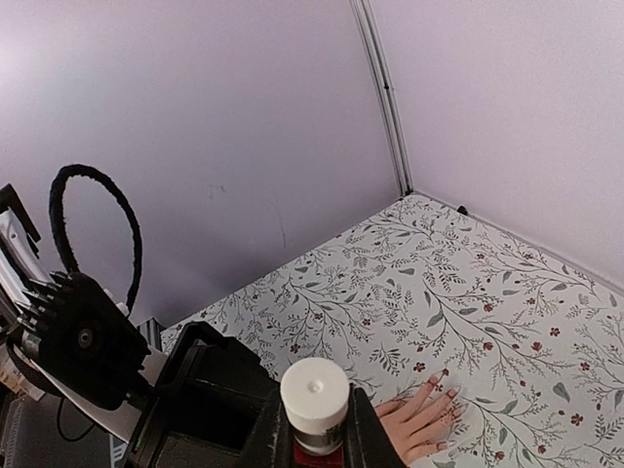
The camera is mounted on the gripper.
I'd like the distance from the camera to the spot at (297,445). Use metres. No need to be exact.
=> About 0.08 m from the camera.
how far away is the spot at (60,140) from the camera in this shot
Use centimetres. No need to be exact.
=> The depth is 49 cm.
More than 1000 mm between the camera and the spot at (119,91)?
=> No.
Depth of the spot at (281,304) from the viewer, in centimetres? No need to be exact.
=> Approximately 64 cm.
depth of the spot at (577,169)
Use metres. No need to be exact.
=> Its depth is about 0.41 m.
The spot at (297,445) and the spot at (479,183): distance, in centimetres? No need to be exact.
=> Just about 68 cm.
